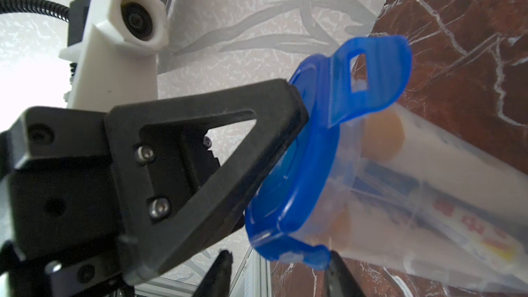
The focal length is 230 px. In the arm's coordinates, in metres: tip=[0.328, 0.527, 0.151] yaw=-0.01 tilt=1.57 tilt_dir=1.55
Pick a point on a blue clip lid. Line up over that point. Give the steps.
Blue clip lid: pixel (310, 169)
Spot straight below the gripper: (276, 259)
Gap right in the image ≈ 0.041 m
Gap up in the image ≈ 0.003 m
Image right, in the arm's axes = (cos(yaw), sin(yaw)) = (cos(-0.01), sin(-0.01)) = (1.000, -0.010)
Image up, in the arm's axes = (-sin(yaw), cos(yaw)) = (0.010, 1.000)
Move = gap right × image right + gap up × image up = 0.041 × (1.000, -0.010) + 0.003 × (0.010, 1.000) = (0.041, 0.003) m
Target = tip + move = (0.328, 0.527) + (0.041, 0.003) = (0.369, 0.530) m
Distance to move = √(0.041² + 0.003²) = 0.041 m
Lined up before the move (within 0.02 m)? 0.041 ≥ 0.02, so no
